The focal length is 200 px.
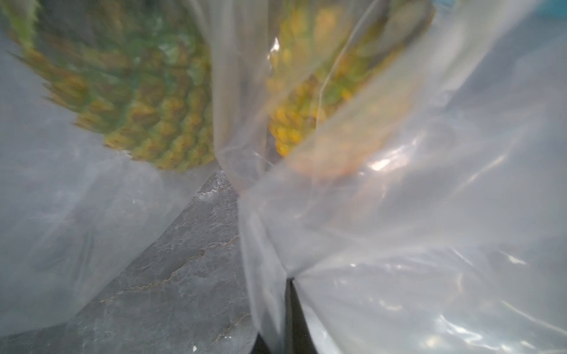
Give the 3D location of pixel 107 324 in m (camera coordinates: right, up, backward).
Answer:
(-0.131, -0.103, -0.149)

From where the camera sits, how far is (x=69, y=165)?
0.18 m

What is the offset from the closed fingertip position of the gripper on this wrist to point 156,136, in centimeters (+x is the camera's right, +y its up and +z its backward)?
(-7.4, 7.4, -2.2)

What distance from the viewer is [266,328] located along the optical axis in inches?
2.57

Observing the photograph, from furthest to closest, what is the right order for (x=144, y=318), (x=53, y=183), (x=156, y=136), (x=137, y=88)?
(x=53, y=183) > (x=144, y=318) > (x=156, y=136) > (x=137, y=88)

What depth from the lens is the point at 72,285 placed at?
0.15m

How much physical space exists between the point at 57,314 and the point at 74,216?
0.07 metres

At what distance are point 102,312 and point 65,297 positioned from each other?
0.03 m

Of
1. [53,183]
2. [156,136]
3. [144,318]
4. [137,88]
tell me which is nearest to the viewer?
[137,88]

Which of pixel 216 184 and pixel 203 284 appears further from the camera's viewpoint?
pixel 216 184

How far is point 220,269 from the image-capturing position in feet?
0.54

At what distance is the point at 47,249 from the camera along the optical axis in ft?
0.53

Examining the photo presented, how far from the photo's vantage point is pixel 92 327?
148 millimetres

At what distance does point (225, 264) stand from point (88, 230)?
0.392 feet

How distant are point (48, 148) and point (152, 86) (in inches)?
7.31

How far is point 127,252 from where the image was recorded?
165 millimetres

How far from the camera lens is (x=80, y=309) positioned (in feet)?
0.49

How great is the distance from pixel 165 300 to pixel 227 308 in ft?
0.16

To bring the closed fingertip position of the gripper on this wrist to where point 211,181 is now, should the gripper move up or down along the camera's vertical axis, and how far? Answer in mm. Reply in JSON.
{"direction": "up", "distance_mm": 48}

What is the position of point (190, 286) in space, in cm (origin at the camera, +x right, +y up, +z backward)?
(-7.4, -8.2, -16.0)

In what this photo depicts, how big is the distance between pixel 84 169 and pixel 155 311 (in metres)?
0.14

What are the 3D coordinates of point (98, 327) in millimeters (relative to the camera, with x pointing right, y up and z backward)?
(-138, -105, -148)

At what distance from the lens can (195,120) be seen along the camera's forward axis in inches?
4.78

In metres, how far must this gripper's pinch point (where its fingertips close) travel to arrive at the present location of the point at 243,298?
0.08

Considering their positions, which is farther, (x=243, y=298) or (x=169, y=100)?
(x=243, y=298)

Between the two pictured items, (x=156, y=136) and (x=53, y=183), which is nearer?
(x=156, y=136)
